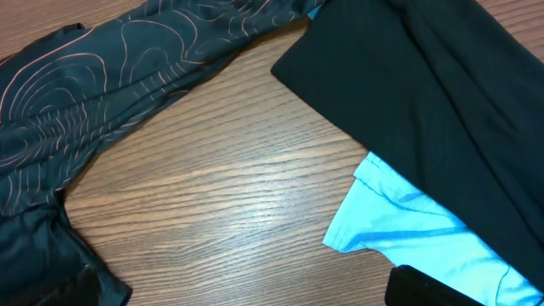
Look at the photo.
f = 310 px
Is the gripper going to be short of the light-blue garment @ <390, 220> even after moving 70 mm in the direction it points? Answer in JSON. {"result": true}
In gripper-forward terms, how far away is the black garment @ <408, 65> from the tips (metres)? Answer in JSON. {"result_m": 0.245}
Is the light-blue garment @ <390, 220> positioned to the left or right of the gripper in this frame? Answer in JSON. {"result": "right"}
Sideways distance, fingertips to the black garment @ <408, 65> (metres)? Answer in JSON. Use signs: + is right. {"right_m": 0.160}
